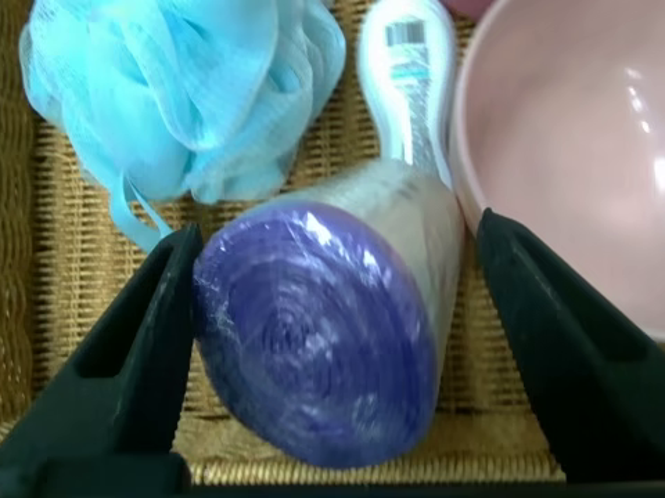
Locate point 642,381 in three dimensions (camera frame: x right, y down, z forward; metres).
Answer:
(0.049, 0.021, 0.073)

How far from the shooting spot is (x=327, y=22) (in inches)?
7.42

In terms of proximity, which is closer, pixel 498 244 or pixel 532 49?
pixel 498 244

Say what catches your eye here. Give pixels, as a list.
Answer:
- blue mesh sponge [182,90]

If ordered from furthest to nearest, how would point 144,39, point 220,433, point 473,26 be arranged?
point 473,26 → point 220,433 → point 144,39

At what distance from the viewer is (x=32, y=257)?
245 millimetres

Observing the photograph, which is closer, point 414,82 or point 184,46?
point 184,46

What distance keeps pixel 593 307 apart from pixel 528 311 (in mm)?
12

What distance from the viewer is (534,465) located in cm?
17.1

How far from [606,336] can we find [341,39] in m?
0.162

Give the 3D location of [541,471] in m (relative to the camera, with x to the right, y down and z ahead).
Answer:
(0.076, 0.081, 0.168)

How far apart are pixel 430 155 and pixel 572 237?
0.281ft

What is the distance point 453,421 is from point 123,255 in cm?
19.6

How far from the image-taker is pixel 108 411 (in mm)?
67

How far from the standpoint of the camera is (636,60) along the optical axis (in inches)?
8.34

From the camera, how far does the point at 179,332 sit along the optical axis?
0.091m

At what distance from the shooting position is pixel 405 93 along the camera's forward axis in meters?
0.201

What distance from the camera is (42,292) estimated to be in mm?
246
